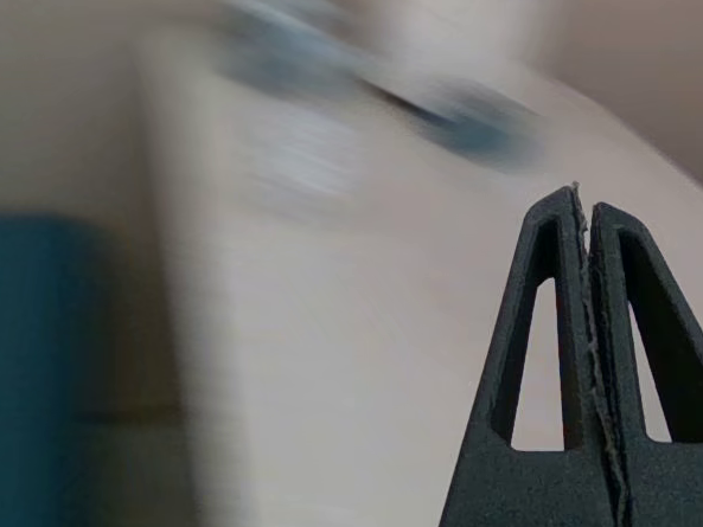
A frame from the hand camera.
In this image, the depth of the point at [138, 96] is roughly 1336 millimeters.
Of the point at [325, 89] and the point at [168, 301], the one with the larger depth is the point at [168, 301].
Taking the point at [451, 174] as the reference, the point at [157, 308] is farther away by 676 millimeters.
Seen from the camera, of the point at [45, 328] and the point at [345, 500] the further one is the point at [45, 328].
The point at [168, 301] lies at a distance from the point at [345, 500] of about 1173 millimeters.
The segment joining the point at [157, 308] and the point at [45, 328] has a length of 477 millimeters.
